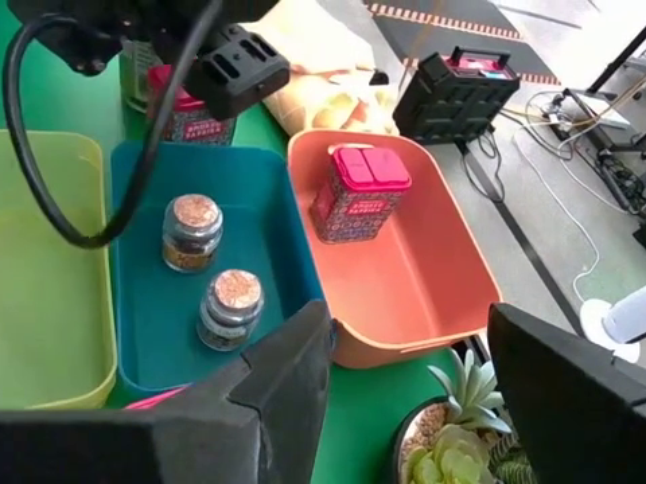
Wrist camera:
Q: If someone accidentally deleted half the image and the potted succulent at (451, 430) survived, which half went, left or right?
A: left
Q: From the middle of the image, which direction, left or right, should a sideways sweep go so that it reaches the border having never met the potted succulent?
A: left
